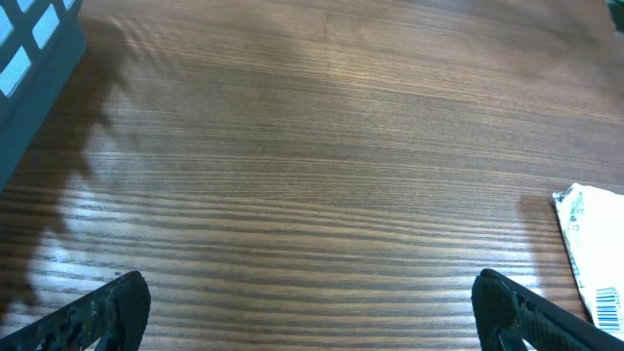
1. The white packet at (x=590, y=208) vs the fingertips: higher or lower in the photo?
higher
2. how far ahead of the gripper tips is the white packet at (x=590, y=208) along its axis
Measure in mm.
~137mm
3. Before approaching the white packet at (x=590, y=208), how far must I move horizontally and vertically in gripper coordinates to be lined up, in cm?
21.5cm right, 5.7cm down
